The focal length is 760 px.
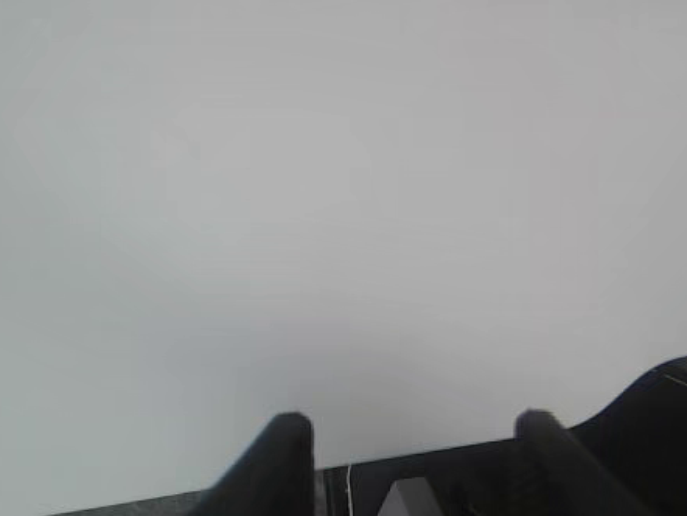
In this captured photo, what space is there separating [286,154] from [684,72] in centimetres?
18.8

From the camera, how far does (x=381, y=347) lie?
1.100 ft

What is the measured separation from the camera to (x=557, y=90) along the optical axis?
34.5cm

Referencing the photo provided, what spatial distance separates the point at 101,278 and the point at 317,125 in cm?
11.3

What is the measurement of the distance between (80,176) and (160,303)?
6.3cm

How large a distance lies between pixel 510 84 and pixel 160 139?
0.156 meters

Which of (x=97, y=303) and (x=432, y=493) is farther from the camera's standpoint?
(x=432, y=493)

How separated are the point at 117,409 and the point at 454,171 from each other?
0.581ft

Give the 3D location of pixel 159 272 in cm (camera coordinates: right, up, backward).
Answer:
(-7.8, -0.6, -33.2)

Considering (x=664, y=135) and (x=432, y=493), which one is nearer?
(x=664, y=135)

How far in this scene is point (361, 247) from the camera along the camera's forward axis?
33.7 centimetres

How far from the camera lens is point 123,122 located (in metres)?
0.335

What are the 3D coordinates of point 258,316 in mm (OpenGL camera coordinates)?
(-36, -25, -333)

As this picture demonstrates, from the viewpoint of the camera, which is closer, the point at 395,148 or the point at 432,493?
the point at 395,148

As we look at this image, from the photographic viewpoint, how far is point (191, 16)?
33.8 cm

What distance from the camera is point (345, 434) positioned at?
33.3cm

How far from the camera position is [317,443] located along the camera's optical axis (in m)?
0.332

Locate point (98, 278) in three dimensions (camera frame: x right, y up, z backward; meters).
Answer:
(-0.102, -0.009, -0.331)

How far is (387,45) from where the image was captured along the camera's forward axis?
13.46 inches

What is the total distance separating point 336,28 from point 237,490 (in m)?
0.280

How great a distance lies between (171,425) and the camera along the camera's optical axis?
1.081 feet
